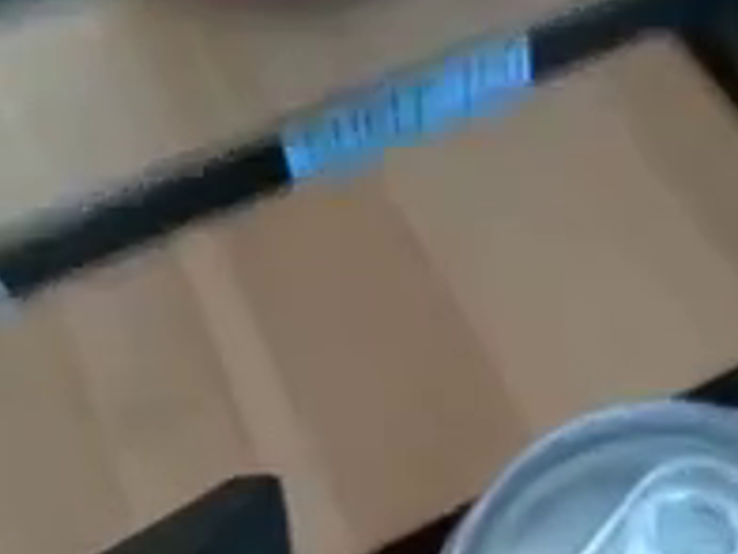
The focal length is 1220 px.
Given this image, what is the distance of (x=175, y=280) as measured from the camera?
1.100 feet

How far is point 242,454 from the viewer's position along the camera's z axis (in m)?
0.302

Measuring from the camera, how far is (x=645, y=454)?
0.490ft

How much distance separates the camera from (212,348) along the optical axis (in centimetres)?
32.1

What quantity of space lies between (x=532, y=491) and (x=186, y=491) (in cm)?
16.2

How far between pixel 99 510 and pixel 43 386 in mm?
40

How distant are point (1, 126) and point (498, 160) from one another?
0.196 m

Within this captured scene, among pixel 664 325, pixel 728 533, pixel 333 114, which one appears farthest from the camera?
pixel 664 325

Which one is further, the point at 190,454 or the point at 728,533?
the point at 190,454

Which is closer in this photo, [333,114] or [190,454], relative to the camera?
[333,114]

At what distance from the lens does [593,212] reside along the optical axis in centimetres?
32.7

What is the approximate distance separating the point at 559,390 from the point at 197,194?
156mm

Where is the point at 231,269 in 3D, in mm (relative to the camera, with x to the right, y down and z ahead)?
(-35, -2, 335)

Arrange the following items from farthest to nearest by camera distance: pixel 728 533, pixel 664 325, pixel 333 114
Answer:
1. pixel 664 325
2. pixel 333 114
3. pixel 728 533

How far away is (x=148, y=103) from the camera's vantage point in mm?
164

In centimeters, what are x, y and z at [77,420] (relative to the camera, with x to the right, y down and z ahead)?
(-7.0, 3.6, 31.5)

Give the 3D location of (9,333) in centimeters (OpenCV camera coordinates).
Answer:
(-9.1, 1.5, 33.4)

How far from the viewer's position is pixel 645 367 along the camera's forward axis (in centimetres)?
29.8

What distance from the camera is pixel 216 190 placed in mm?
164

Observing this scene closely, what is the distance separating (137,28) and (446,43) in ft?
0.136

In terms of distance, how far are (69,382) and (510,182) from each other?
126mm

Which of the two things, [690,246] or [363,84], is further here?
[690,246]

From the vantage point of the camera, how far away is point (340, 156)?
0.547 ft
